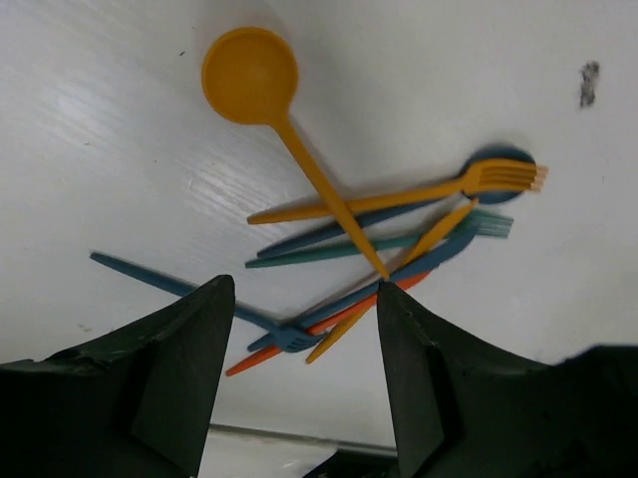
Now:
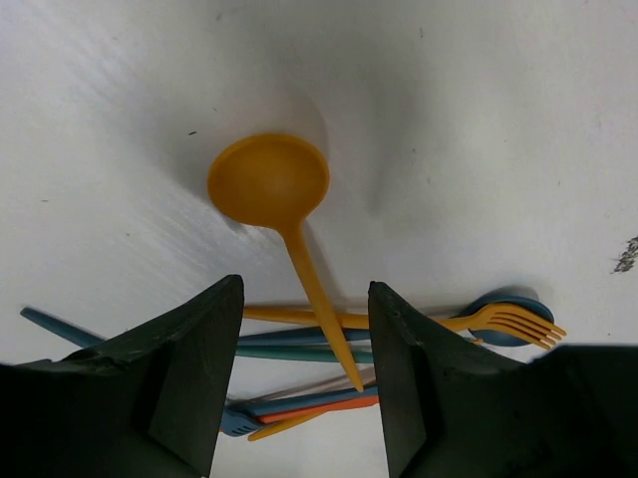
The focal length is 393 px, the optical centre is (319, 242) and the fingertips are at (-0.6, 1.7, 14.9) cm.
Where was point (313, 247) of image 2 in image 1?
[305, 138]
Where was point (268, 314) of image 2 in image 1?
[291, 214]
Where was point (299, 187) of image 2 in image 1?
[275, 79]
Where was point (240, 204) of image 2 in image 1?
[235, 107]
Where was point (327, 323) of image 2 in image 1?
[341, 214]
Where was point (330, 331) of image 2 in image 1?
[346, 222]
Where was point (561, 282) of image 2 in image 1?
[534, 127]
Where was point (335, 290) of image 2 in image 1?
[336, 179]
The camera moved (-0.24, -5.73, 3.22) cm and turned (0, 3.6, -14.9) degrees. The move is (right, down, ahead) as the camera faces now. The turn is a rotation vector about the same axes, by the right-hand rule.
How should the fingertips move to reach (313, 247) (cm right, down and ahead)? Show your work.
Match in image 1: (305, 138)
Lens distortion: small
With the camera's turn undone = (305, 138) rotated by (0, -3.6, 14.9) degrees = (308, 134)
Disparity in y = 134 - 247 = -113 px
Pixels from centre = 134 - 242 = -108 px
Depth = (focal length * move down - pixels from centre * move ahead) / disparity = (393 * (-5.73) - (-108) * 3.22) / (-113) = (-2251.89 - (-347.76)) / (-113) = -1904.13 / (-113) = 16.9 cm
Right of the camera = (x - centre x) * depth / focal length = (313 - 319) * 16.9 / 393 = -0.3 cm
Down from the camera = (y - centre y) * depth / focal length = (247 - 242) * 16.9 / 393 = 0.2 cm
From the fingertips = (right, down, depth) - fingertips = (-0.3, 0.2, 16.9) - (-0.6, 1.7, 14.9) = (0.3, -1.5, 2.0) cm
Between the fingers? no
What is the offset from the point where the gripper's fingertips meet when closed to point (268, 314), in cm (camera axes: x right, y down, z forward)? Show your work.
Match in image 1: (291, 214)
Lens distortion: small
With the camera's turn undone = (291, 214) rotated by (0, -3.6, 14.9) degrees = (275, 204)
Disparity in y = 204 - 314 = -110 px
Pixels from centre = 204 - 242 = -38 px
Depth = (focal length * move down - pixels from centre * move ahead) / disparity = (393 * (-5.73) - (-38) * 3.22) / (-110) = (-2251.89 - (-122.36)) / (-110) = -2129.53 / (-110) = 19.4 cm
Right of the camera = (x - centre x) * depth / focal length = (268 - 319) * 19.4 / 393 = -2.5 cm
Down from the camera = (y - centre y) * depth / focal length = (314 - 242) * 19.4 / 393 = 3.6 cm
From the fingertips = (right, down, depth) - fingertips = (-2.5, 3.6, 19.4) - (-0.6, 1.7, 14.9) = (-1.9, 1.9, 4.5) cm
Between the fingers? no
